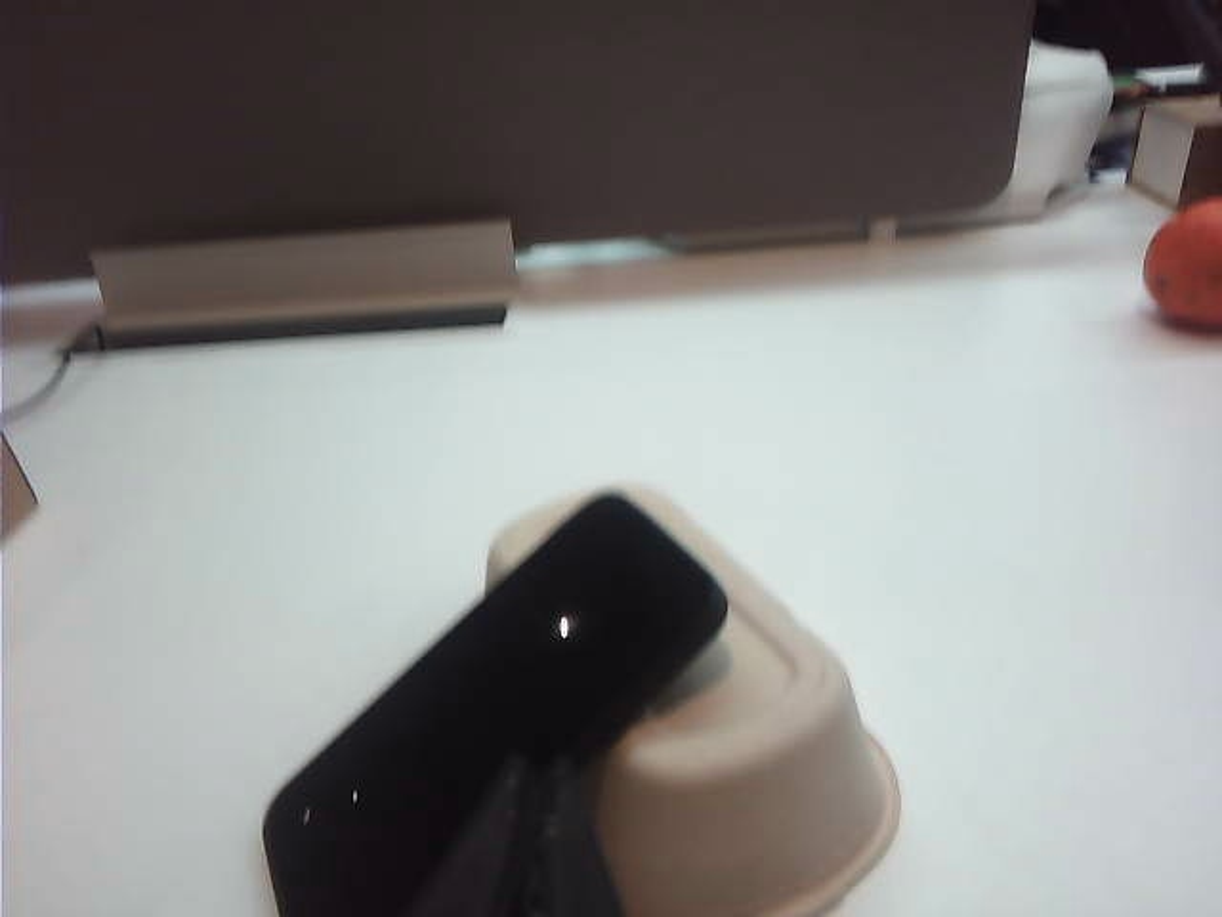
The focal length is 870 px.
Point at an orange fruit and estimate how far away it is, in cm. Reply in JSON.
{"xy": [1186, 249], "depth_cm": 56.0}
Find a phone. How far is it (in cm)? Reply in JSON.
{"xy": [575, 640], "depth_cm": 27.7}
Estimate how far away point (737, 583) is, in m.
0.309
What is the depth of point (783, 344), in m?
0.618
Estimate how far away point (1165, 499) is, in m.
0.421
